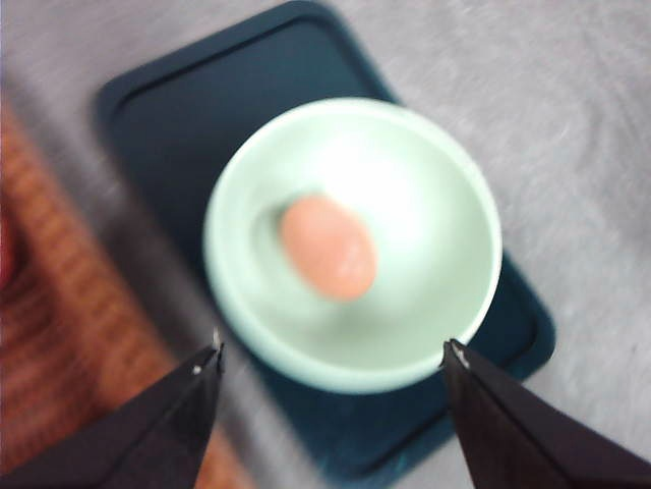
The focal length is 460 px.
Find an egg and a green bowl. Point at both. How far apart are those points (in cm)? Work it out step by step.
Egg: pixel (327, 241), depth ≈ 26.8 cm
Green bowl: pixel (390, 165), depth ≈ 25.6 cm
Offset across the image ≈ 5.5 cm
Depth offset = 26.8 - 25.6 = 1.2 cm
Total distance = √(offset across the image² + depth offset²) = √(5.5² + 1.2²) = 5.6 cm
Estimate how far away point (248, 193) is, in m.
0.230
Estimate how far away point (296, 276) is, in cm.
26.3
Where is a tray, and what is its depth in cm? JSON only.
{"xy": [175, 117], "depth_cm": 26.9}
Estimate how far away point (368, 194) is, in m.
0.269
